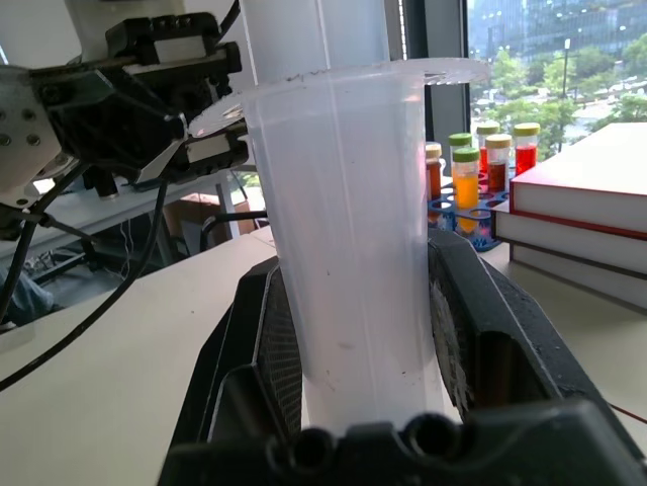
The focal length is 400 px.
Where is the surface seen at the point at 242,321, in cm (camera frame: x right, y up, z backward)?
(-1.3, -1.4, -6.9)

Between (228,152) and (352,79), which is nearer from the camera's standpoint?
(352,79)

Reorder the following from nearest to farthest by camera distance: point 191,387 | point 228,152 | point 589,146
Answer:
point 191,387
point 228,152
point 589,146

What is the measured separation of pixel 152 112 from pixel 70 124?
7.0cm

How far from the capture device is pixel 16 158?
18.8 centimetres

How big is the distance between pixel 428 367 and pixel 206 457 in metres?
0.051

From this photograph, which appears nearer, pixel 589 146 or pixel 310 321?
pixel 310 321

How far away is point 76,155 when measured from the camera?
0.194 m

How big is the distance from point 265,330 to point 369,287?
0.82 inches

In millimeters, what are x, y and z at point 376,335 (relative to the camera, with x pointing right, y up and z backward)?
(11, -19, -79)

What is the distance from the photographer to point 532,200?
1.247 feet

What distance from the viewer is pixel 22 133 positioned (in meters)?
0.182

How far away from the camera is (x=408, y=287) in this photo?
7.7cm

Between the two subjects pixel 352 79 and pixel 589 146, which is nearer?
pixel 352 79

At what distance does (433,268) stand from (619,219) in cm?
33.3

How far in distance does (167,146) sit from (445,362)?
0.116m

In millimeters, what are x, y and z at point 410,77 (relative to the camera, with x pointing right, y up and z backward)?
(15, 27, -66)

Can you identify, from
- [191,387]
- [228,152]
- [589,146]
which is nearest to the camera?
[191,387]

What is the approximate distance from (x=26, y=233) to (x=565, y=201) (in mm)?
411

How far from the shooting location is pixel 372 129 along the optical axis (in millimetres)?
67

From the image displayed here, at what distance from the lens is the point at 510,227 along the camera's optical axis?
41.1 cm

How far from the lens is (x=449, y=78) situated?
0.071 m

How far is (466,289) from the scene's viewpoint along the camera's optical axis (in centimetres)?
6.6
